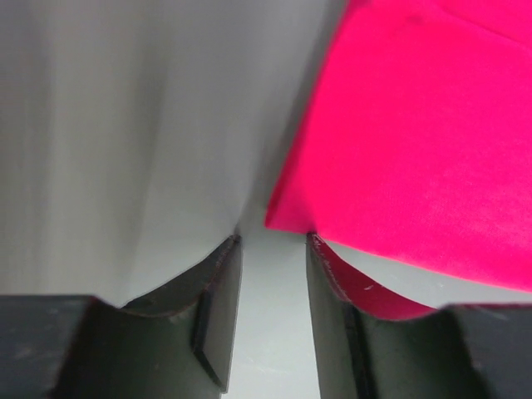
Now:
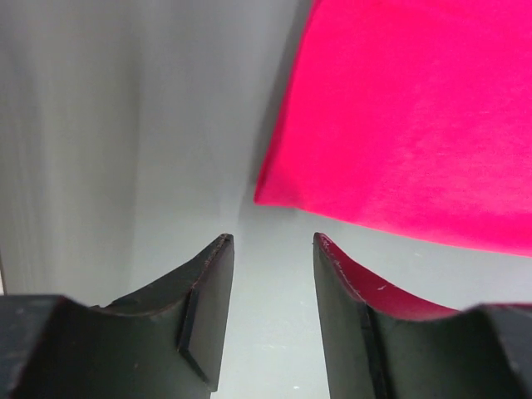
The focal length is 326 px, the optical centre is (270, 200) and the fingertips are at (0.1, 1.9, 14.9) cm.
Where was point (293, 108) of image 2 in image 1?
[314, 125]
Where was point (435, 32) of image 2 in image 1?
[474, 53]
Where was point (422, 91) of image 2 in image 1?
[453, 116]
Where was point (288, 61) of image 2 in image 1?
[314, 73]
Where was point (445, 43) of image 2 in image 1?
[482, 65]
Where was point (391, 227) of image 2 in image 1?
[409, 258]
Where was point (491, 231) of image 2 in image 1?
[515, 268]
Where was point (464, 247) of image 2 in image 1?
[484, 283]
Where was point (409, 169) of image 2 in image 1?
[433, 197]
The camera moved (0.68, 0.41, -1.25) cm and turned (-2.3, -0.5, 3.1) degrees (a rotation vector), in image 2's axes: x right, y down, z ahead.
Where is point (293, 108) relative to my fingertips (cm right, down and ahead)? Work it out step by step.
Match in image 1: (314, 125)
Lens distortion: small
With the camera's turn undone = (314, 125) rotated by (2.3, 0.5, -3.1) degrees = (313, 109)
Disparity in x = 313 - 293 = 20 px
Pixels from centre = 313 - 270 = 43 px
Depth = (focal length · move right - pixels from centre · move ahead) / disparity = (326 · 0.68 - 43 · (-1.25)) / 20 = (221.68 - (-53.75)) / 20 = 275.43 / 20 = 13.8 cm
Right of the camera = (x - centre x) · depth / focal length = (293 - 270) · 13.8 / 326 = 1.0 cm
Down from the camera = (y - centre y) · depth / focal length = (108 - 200) · 13.8 / 326 = -3.9 cm
Offset = (right, down, depth) - fingertips = (1.0, -3.9, 13.8) - (0.1, 1.9, 14.9) = (0.9, -5.8, -1.1) cm
Would the fingertips close on that exact spot? no
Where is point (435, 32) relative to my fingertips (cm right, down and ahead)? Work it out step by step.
Match in image 1: (474, 53)
Lens distortion: small
With the camera's turn undone = (474, 53) rotated by (2.3, 0.5, -3.1) degrees = (473, 25)
Disparity in x = 473 - 435 = 38 px
Pixels from centre = 473 - 270 = 203 px
Depth = (focal length · move right - pixels from centre · move ahead) / disparity = (326 · 0.68 - 203 · (-1.25)) / 38 = (221.68 - (-253.75)) / 38 = 475.43 / 38 = 12.5 cm
Right of the camera ≈ 6.5 cm
Down from the camera ≈ -6.5 cm
Offset = (right, down, depth) - fingertips = (6.5, -6.5, 12.5) - (0.1, 1.9, 14.9) = (6.4, -8.4, -2.4) cm
Would the fingertips close on that exact spot? no
